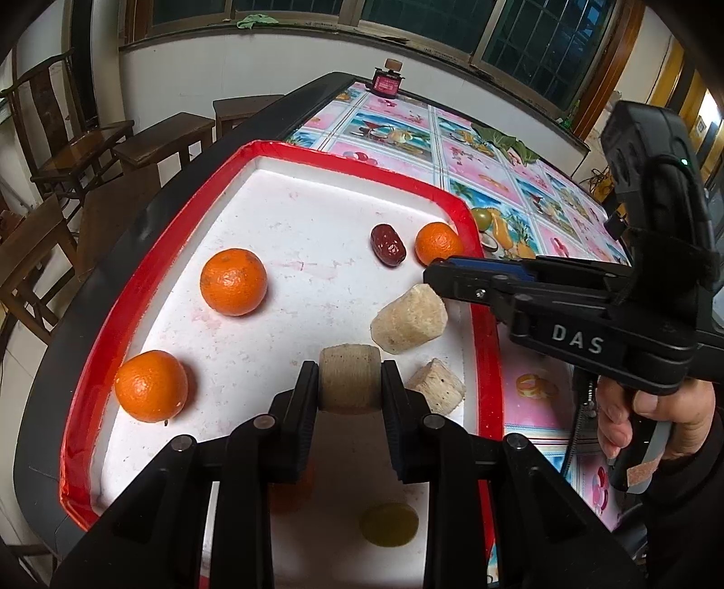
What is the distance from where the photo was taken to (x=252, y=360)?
139 mm

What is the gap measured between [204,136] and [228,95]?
532 millimetres

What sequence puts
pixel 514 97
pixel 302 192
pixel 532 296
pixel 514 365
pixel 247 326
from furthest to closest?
pixel 514 97, pixel 302 192, pixel 514 365, pixel 247 326, pixel 532 296

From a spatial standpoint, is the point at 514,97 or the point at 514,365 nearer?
the point at 514,365

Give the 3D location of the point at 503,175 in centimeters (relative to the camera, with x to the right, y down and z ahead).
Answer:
(26.2, -20.4, 38.3)

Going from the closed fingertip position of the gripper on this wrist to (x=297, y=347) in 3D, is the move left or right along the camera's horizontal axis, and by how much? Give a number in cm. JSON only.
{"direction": "left", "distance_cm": 2.7}

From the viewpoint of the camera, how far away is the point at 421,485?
0.391 feet

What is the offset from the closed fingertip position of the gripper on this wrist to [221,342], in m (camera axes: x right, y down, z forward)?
(-0.069, -0.010, 0.010)

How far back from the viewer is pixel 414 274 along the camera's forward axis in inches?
7.81

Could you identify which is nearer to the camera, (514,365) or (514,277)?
(514,277)

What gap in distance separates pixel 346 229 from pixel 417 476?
0.177 metres

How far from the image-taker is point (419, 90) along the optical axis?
3.300 feet

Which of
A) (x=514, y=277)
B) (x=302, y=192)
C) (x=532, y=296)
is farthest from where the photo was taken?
(x=302, y=192)

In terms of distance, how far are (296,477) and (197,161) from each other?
28.7 centimetres

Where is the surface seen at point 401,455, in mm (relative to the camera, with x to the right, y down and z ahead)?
(15, 45, 70)

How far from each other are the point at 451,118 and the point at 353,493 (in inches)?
26.42

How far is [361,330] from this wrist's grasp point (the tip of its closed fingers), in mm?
37

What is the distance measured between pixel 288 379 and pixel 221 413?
0.129 feet

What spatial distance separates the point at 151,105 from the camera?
42.57 inches

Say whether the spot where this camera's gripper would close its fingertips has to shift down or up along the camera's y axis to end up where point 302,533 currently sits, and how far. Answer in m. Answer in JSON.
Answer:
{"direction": "down", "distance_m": 0.077}

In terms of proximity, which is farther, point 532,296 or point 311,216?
point 311,216

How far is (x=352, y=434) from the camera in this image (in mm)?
129

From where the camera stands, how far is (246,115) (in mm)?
932

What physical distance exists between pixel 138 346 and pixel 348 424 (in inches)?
4.88

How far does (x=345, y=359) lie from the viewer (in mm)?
111

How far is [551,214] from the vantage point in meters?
0.357

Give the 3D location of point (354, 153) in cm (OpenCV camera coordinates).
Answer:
(0.8, -16.5, 29.2)
